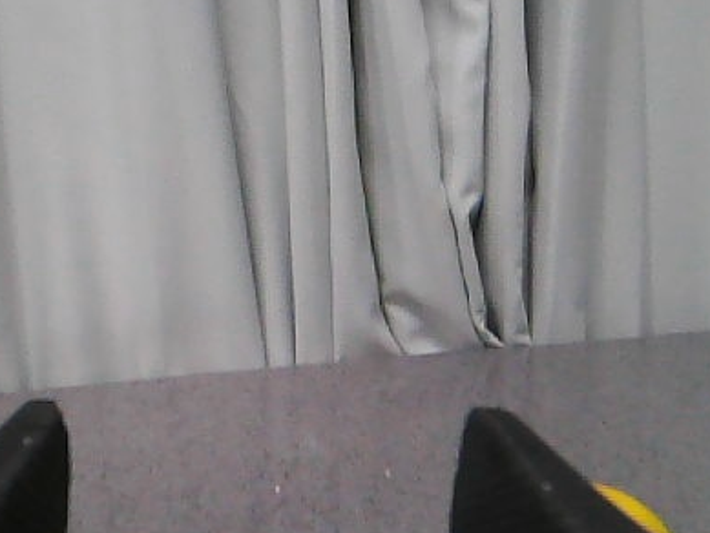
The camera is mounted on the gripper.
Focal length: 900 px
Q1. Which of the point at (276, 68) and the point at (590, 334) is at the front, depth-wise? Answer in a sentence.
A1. Between the point at (590, 334) and the point at (276, 68), the nearer to the camera turns out to be the point at (276, 68).

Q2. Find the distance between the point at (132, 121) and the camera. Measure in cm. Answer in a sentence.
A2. Along the camera's viewing axis, the point at (132, 121) is 68.5 cm out.

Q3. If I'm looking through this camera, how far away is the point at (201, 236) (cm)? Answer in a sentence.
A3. From the lens, the point at (201, 236) is about 72.2 cm away.

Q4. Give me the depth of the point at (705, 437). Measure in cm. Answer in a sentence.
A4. The picture puts the point at (705, 437) at a depth of 64.2 cm.

